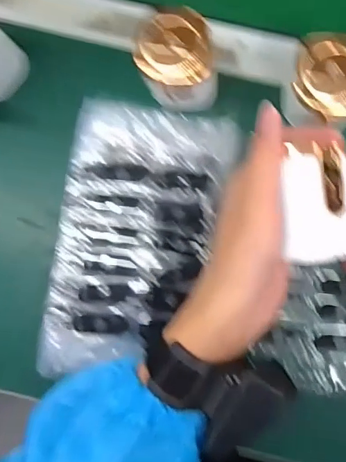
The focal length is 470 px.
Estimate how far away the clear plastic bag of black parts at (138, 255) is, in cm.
36.5
